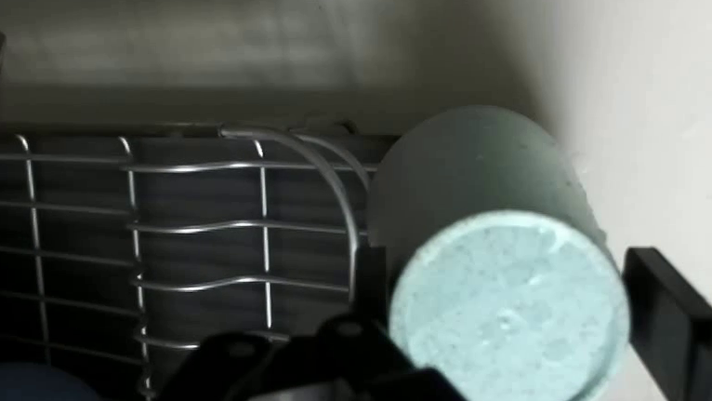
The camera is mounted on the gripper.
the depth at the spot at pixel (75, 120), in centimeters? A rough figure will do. The camera is 48cm from the spot at pixel (75, 120).
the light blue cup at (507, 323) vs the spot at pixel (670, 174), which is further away My answer is the spot at pixel (670, 174).
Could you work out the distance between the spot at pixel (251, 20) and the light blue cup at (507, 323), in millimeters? Close to 298mm.
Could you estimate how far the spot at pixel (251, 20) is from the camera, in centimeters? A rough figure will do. Approximately 40cm.
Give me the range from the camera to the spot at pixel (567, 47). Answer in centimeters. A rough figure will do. It's roughly 33cm from the lens.
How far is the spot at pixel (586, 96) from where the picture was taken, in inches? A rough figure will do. That's 13in.
